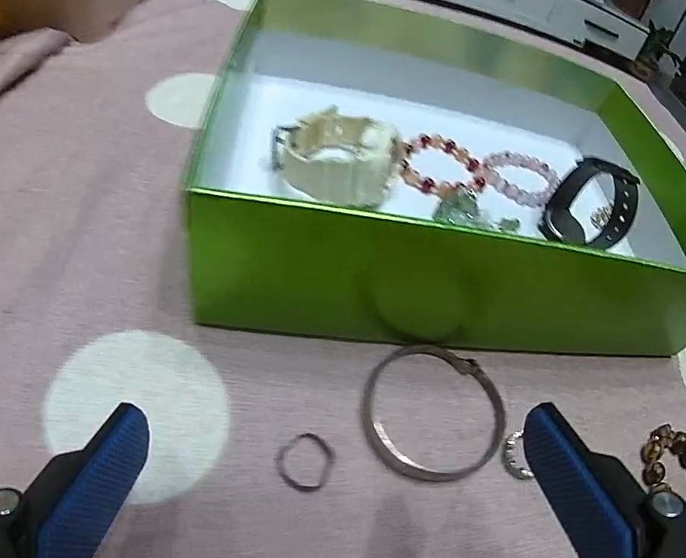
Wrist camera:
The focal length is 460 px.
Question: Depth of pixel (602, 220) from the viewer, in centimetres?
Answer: about 28.3 cm

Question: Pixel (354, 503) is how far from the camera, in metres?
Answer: about 0.153 m

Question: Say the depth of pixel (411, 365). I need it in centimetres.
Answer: about 19.3 cm

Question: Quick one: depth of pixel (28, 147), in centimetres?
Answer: about 21.8 cm

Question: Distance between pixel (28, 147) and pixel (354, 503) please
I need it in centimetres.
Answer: about 25.4 cm

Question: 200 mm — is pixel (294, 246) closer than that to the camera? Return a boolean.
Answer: true

